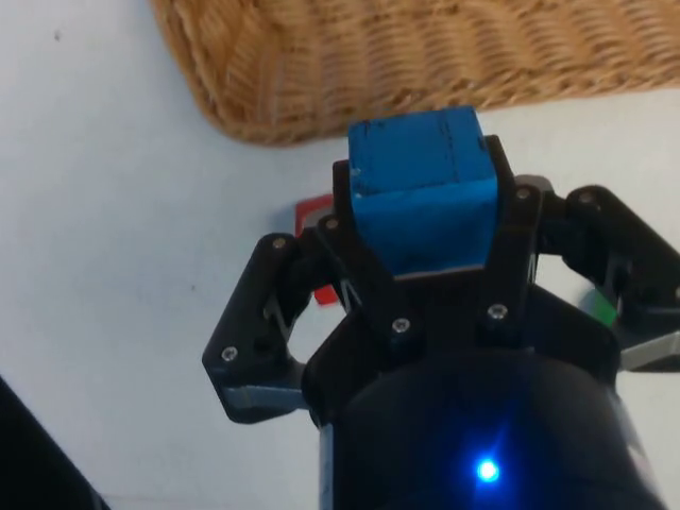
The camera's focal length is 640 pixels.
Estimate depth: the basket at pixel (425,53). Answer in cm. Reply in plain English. Maybe 32 cm.
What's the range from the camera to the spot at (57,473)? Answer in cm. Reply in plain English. It's 62 cm away.
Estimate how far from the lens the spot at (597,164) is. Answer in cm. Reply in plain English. 40 cm from the camera.
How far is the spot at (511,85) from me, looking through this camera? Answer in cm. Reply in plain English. Roughly 30 cm.
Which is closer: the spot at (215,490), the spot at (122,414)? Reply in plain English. The spot at (122,414) is closer.
